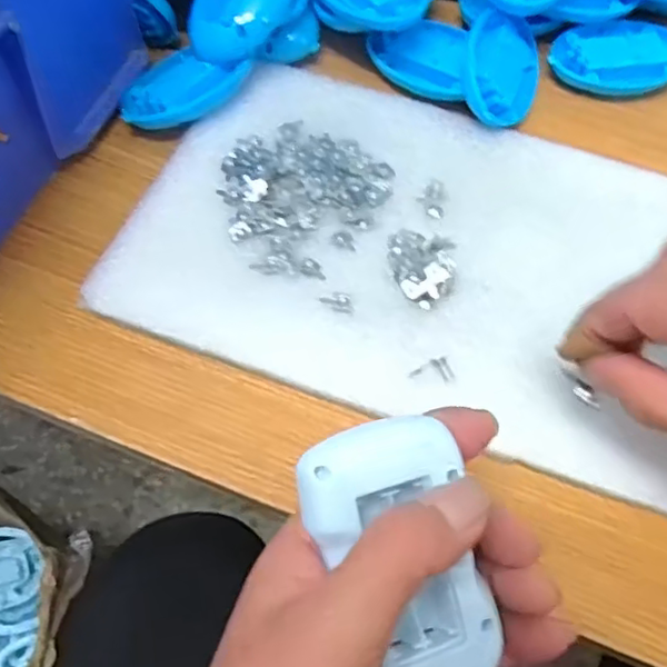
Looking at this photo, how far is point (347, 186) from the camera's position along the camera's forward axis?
36.9 cm

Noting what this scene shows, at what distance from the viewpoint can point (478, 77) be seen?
38.0 centimetres

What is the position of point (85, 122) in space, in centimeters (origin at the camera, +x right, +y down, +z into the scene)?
(-13.5, -11.5, 38.3)

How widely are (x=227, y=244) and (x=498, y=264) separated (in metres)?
0.136

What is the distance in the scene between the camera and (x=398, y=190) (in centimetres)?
36.9

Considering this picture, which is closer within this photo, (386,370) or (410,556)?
(410,556)

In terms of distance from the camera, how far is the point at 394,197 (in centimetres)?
36.8

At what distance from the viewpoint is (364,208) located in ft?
1.192

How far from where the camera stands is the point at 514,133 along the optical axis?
1.294ft

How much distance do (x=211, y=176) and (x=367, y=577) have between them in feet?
0.805

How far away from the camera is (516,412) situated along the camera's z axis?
31.1 centimetres

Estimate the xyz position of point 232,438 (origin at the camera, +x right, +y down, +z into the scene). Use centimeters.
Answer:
(-4.4, 4.6, 31.0)

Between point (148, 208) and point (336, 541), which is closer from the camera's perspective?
point (336, 541)

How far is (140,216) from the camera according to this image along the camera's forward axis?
0.360m

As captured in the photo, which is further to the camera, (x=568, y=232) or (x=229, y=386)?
(x=568, y=232)

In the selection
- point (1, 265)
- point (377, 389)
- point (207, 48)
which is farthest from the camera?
point (207, 48)

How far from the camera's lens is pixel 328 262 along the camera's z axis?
34.6 centimetres

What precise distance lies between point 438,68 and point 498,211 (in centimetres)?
10.1

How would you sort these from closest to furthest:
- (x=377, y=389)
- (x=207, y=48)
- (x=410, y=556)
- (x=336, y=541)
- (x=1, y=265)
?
(x=410, y=556) → (x=336, y=541) → (x=377, y=389) → (x=1, y=265) → (x=207, y=48)

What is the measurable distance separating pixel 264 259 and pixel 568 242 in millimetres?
157

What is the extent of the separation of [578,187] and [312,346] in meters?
0.173

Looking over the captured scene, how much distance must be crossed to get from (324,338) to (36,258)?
6.06 inches

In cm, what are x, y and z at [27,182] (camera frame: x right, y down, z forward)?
(-15.8, -7.8, 36.2)
